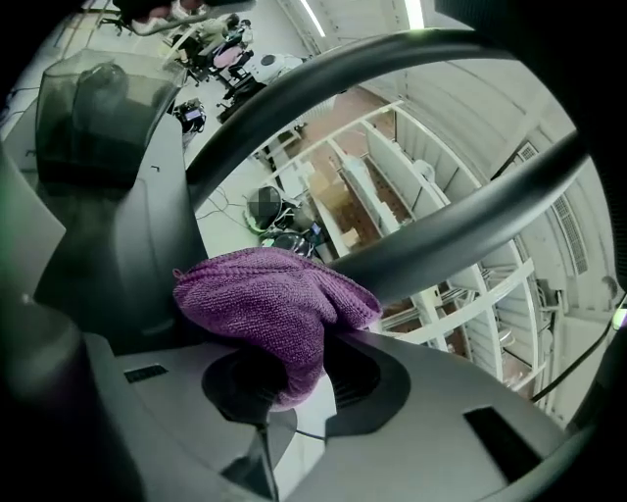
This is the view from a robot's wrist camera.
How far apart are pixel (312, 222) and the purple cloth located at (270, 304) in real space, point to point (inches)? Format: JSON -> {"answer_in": 58.5}
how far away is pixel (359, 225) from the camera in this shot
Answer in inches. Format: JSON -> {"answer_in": 69.6}
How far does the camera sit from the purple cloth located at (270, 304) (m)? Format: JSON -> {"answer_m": 0.074}
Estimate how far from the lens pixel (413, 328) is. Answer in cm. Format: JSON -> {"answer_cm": 130.0}
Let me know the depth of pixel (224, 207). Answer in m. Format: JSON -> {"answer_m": 1.057}
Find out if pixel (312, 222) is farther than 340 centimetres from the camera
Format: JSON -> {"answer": false}
